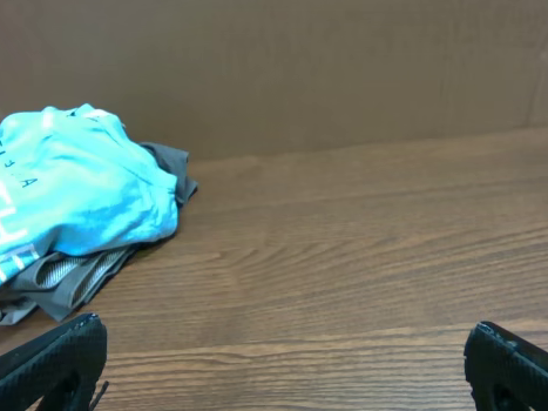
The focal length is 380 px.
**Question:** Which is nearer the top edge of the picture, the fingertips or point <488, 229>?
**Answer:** Point <488, 229>

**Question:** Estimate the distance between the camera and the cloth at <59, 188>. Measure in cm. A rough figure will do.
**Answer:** Approximately 34 centimeters

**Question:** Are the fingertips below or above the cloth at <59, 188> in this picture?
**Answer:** Below

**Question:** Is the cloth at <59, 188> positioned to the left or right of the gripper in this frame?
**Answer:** Left

